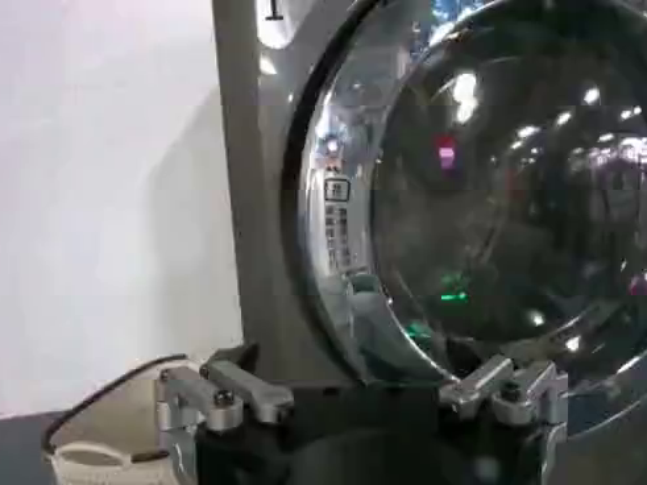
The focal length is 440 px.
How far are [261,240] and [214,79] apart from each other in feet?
3.141

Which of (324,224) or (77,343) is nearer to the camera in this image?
(324,224)

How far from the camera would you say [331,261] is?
360 mm

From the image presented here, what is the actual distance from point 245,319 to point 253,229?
109mm

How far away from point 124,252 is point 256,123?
3.243 feet

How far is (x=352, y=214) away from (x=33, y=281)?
4.194 feet

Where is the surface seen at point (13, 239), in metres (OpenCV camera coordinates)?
(-0.889, -0.009, 1.269)

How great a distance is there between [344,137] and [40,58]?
4.224 feet

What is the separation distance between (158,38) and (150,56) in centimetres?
5.4

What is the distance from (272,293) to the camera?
501mm

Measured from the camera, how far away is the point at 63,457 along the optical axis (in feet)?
2.205

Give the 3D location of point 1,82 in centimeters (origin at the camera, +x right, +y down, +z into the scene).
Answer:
(-89.7, -44.6, 124.1)

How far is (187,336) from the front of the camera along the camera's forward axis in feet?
4.363

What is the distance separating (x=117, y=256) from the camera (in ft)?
4.253

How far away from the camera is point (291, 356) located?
0.507 meters

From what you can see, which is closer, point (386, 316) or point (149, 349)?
point (386, 316)

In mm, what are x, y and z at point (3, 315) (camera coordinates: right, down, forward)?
(-929, 213, 1280)

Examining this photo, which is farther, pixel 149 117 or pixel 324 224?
pixel 149 117

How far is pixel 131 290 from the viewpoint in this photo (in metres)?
1.306

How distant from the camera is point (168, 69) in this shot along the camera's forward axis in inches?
50.27

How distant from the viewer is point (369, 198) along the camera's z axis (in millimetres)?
354
